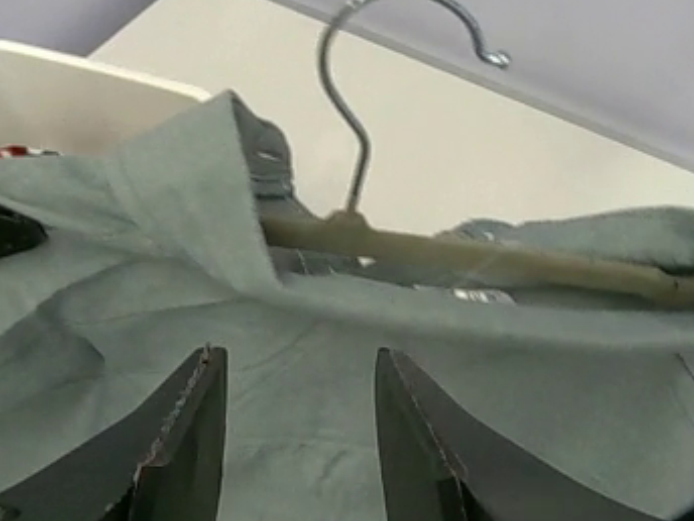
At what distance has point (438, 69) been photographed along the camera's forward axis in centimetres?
90.8

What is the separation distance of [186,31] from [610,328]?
833 mm

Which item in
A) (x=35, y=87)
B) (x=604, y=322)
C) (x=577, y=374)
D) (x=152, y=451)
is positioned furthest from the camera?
(x=35, y=87)

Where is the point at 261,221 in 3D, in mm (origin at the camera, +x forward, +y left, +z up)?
(243, 27, 12)

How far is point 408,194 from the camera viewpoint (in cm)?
80.2

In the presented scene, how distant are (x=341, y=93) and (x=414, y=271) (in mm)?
667

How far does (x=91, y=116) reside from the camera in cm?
73.6

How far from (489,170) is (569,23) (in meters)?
0.164

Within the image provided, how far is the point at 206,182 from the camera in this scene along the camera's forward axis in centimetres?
23.6

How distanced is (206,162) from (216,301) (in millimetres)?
60

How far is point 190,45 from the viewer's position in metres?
0.955

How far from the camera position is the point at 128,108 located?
709 millimetres

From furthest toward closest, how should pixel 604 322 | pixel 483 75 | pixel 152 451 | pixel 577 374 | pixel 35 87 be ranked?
pixel 483 75 → pixel 35 87 → pixel 577 374 → pixel 604 322 → pixel 152 451

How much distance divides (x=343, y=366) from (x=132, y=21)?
0.860 metres

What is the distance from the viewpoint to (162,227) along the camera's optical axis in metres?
0.240

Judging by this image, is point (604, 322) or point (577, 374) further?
point (577, 374)

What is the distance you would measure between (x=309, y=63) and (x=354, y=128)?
5.28 inches

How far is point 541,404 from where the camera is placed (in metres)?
0.298

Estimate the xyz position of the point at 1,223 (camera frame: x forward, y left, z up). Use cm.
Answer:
(25.0, 11.2, 1.2)

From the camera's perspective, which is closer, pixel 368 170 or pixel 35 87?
pixel 35 87

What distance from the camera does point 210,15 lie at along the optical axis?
3.230 feet

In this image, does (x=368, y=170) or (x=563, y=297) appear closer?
(x=563, y=297)

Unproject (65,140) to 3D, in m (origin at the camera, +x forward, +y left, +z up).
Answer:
(0.776, 0.282, 0.120)
